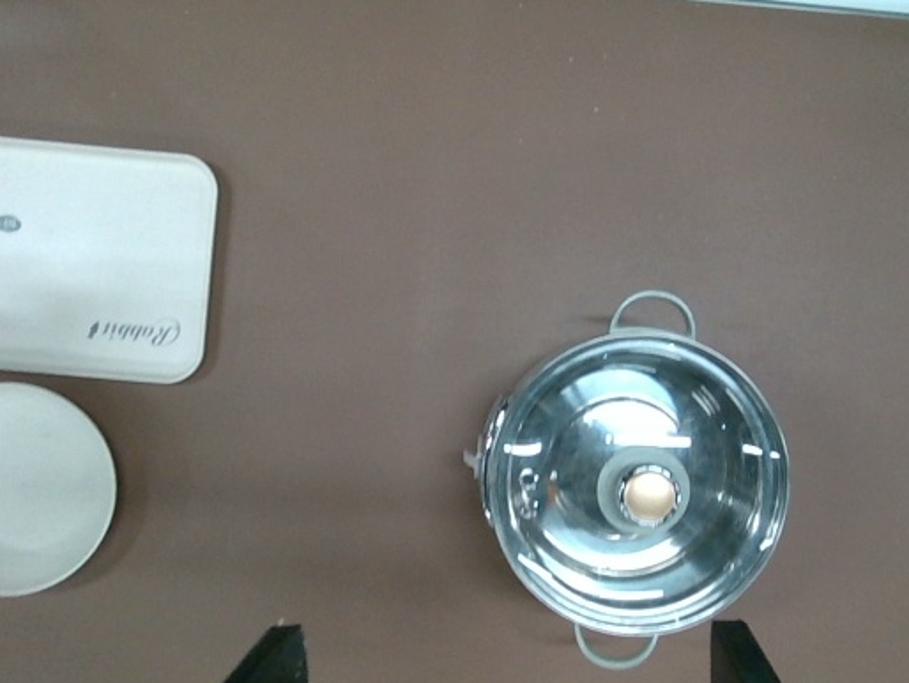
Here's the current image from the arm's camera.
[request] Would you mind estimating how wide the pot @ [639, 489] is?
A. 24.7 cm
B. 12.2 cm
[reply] A
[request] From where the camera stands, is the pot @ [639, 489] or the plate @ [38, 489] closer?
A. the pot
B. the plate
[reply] A
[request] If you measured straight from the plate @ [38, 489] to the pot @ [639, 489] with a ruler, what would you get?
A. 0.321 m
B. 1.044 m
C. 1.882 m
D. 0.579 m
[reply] D
